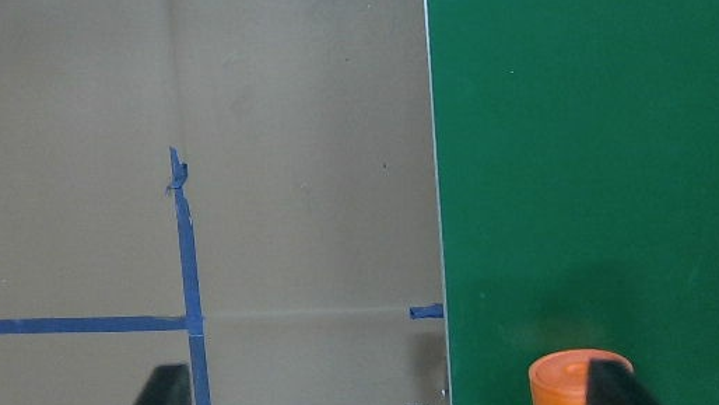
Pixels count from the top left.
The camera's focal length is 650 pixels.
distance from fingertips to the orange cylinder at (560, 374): 18 centimeters
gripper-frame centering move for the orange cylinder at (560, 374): right: 9 centimeters and down: 6 centimeters
